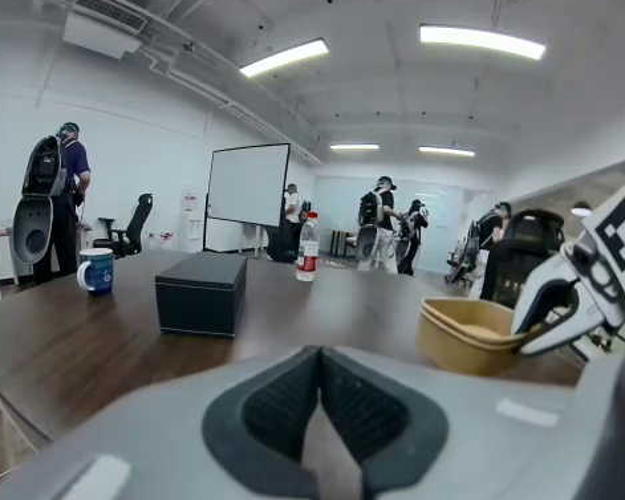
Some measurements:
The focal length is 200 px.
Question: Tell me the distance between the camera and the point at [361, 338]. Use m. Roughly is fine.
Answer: 0.4 m

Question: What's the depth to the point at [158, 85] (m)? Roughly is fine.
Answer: 2.1 m

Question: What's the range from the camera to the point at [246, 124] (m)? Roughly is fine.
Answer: 4.0 m

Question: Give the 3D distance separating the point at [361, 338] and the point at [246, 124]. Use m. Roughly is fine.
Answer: 5.0 m

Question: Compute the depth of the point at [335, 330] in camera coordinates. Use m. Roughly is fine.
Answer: 0.4 m

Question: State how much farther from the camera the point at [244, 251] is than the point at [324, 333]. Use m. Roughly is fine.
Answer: 4.0 m

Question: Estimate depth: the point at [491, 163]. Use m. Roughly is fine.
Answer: 4.1 m

